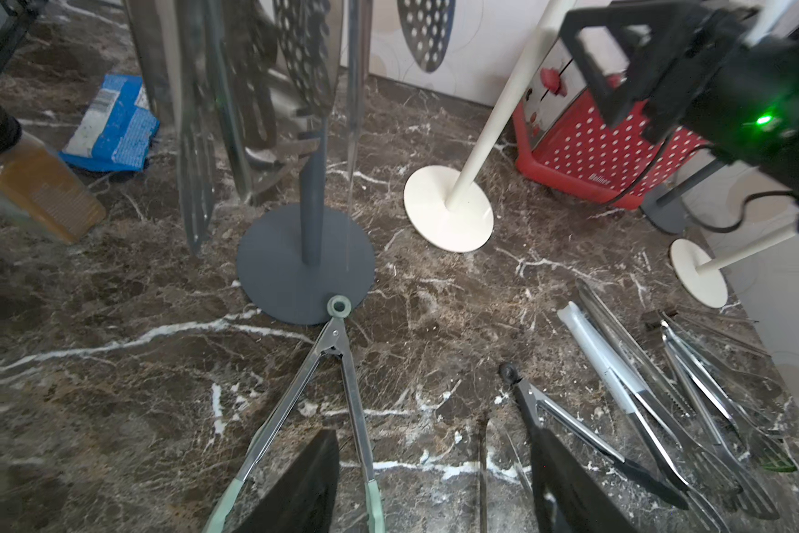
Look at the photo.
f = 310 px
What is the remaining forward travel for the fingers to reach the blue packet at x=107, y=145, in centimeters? 26.0
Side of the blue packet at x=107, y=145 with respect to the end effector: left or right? left
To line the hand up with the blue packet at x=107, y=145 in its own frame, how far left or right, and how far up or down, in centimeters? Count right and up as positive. -32.2, 5.8
